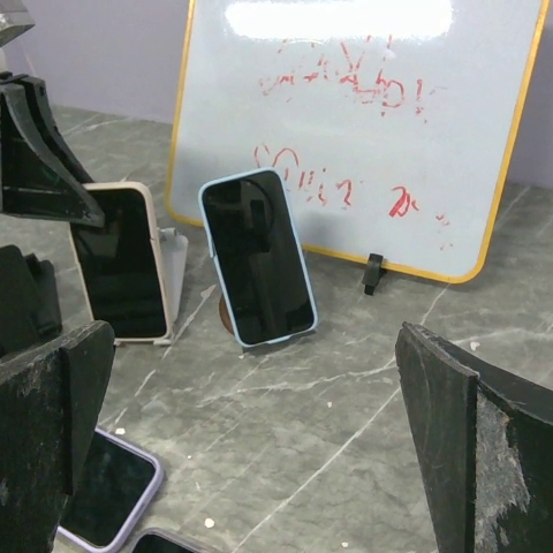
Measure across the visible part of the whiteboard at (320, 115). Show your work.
True size ~ 34.6 cm
Opposite edges: (178, 95), (513, 143)
Apparent size = sqrt((513 - 178)**2 + (143 - 95)**2) = 338 px
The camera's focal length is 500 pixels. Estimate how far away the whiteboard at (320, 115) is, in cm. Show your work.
Depth = focal length * true size / apparent size = 500 * 34.6 / 338 = 51.2 cm
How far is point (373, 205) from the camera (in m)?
0.48
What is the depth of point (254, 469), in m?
0.39
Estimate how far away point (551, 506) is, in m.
0.07
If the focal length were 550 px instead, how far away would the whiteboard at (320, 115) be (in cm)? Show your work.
Depth = focal length * true size / apparent size = 550 * 34.6 / 338 = 56.3 cm
